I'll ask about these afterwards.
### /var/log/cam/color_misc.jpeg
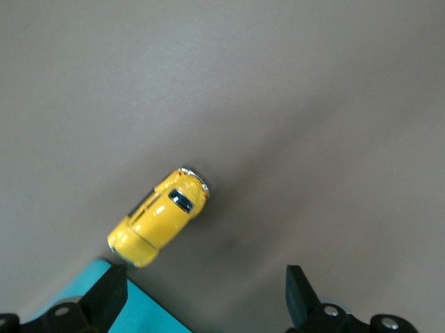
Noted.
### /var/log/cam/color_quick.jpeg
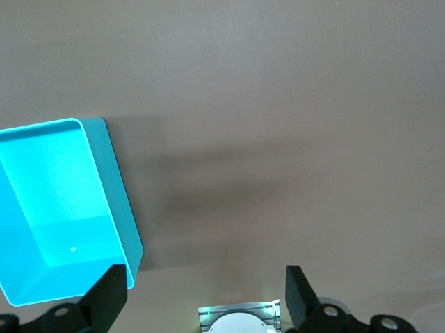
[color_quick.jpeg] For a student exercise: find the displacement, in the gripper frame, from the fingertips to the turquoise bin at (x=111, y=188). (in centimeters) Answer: 18.5 centimeters to the left, 0.3 centimeters up, 30.0 centimeters forward
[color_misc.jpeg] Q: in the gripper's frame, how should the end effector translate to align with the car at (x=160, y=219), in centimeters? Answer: 4.6 centimeters to the left, 1.3 centimeters up
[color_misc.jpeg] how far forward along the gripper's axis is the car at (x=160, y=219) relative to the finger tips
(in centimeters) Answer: approximately 7.3 centimeters
